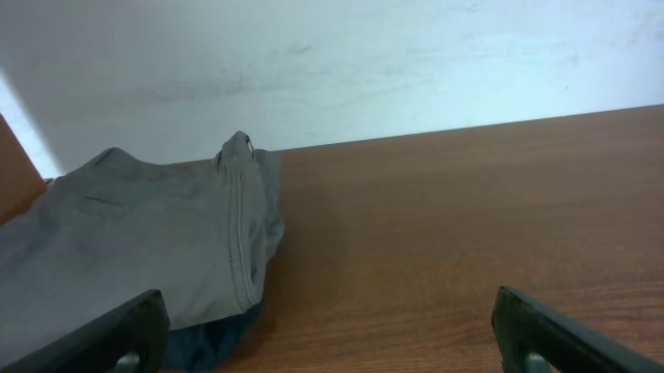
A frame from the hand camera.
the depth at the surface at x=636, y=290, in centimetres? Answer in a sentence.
The surface at x=636, y=290 sits 28.0cm from the camera.
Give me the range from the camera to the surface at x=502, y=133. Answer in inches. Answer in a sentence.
The surface at x=502, y=133 sits 22.8in from the camera.
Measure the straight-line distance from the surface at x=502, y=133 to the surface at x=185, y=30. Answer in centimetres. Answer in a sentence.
Taking depth into account, the surface at x=502, y=133 and the surface at x=185, y=30 are 54.9cm apart.
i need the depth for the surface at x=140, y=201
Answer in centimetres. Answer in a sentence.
The surface at x=140, y=201 has a depth from the camera of 34.6cm.
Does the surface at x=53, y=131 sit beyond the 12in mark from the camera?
Yes
